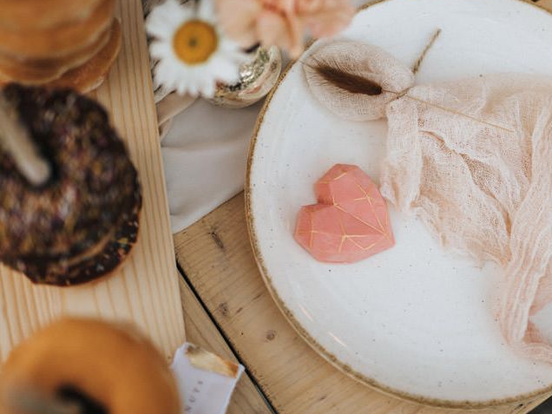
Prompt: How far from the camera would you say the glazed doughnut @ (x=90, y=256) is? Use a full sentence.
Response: As far as I can tell, the glazed doughnut @ (x=90, y=256) is 49.5 cm from the camera.

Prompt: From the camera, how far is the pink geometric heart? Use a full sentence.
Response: The z-distance from the camera to the pink geometric heart is 60.8 cm.

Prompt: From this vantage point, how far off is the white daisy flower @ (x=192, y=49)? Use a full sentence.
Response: The white daisy flower @ (x=192, y=49) sits 47.2 cm from the camera.

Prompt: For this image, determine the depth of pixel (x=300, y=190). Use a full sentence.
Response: As far as I can tell, pixel (x=300, y=190) is 63.4 cm from the camera.

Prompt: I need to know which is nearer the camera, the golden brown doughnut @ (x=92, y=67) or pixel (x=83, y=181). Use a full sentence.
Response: In this photo, of the golden brown doughnut @ (x=92, y=67) and pixel (x=83, y=181), the one closer to the camera is pixel (x=83, y=181).

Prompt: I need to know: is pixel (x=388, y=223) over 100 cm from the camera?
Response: No

